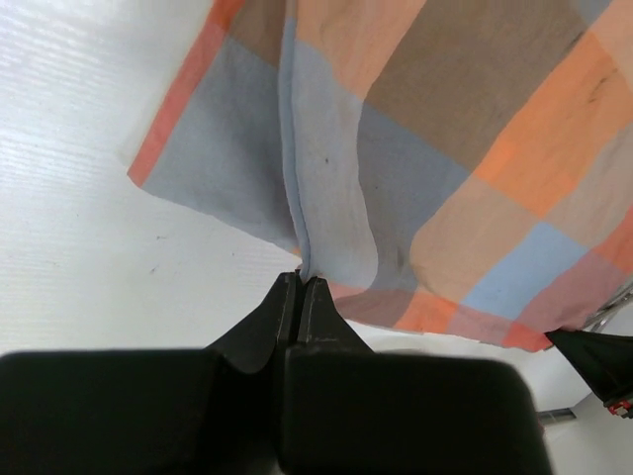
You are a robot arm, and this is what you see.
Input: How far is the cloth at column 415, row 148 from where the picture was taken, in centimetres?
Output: I'd estimate 24.9cm.
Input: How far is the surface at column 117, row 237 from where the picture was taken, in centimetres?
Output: I'd estimate 22.2cm.
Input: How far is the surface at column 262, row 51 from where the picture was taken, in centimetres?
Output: I'd estimate 18.1cm.
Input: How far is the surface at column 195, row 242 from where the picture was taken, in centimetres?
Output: I'd estimate 23.9cm.
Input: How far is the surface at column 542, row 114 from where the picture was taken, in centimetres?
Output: I'd estimate 26.5cm.
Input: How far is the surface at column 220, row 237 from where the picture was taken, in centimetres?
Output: I'd estimate 24.1cm.
